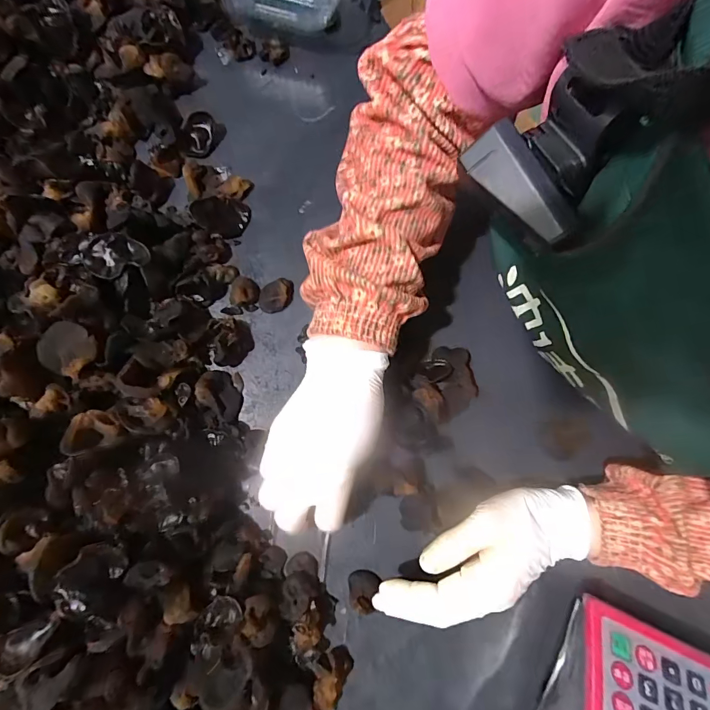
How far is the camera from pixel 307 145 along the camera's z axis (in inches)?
16.18

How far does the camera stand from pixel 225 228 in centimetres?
38.5

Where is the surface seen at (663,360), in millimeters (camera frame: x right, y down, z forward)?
(152, 3, 196)

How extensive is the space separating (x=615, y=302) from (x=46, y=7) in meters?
0.551

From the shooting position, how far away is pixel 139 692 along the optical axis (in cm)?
25.4

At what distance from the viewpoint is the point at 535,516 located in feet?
0.928

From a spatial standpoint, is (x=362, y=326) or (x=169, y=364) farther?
(x=169, y=364)

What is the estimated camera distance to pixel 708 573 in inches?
10.30

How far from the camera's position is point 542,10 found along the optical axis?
18.9 centimetres

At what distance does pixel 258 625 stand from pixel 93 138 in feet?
1.492

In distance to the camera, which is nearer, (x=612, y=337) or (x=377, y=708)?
(x=612, y=337)

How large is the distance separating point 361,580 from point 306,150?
0.408 meters

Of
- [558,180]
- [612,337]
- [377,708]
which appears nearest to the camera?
[558,180]

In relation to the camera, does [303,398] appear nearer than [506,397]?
Yes

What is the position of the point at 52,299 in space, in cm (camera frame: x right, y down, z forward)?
(-24.8, -4.6, 32.6)

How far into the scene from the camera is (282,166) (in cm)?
40.7

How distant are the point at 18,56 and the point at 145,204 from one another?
0.185 m

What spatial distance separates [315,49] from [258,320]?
314 millimetres

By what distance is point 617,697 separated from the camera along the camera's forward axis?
25.9 centimetres

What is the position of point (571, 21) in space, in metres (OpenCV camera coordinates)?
(0.103, -0.159, 0.189)

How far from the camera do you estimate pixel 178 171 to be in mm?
395

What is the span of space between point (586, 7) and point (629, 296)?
0.443 ft

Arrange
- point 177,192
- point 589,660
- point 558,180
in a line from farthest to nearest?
1. point 177,192
2. point 589,660
3. point 558,180
